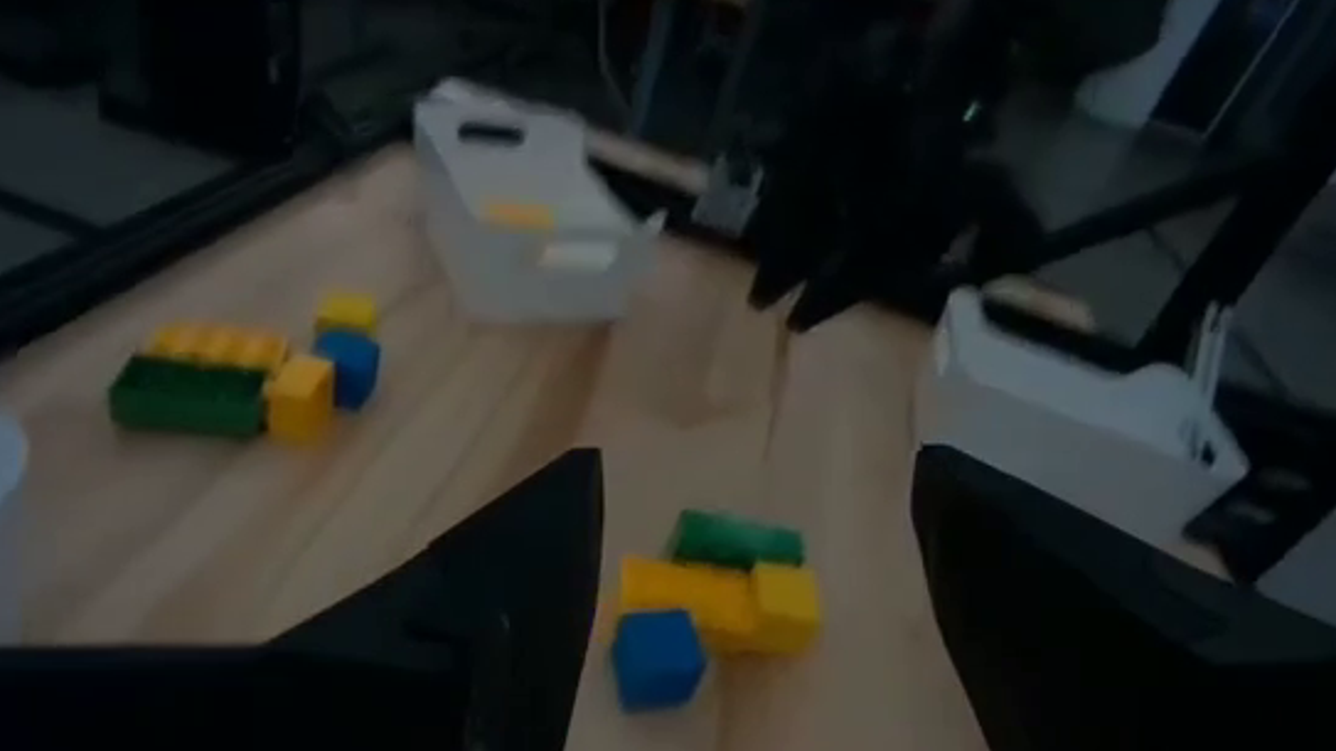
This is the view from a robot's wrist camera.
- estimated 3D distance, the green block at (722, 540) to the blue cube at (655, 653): 7.6 centimetres.
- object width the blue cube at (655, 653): 3.9 centimetres.
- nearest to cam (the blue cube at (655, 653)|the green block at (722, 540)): The blue cube.
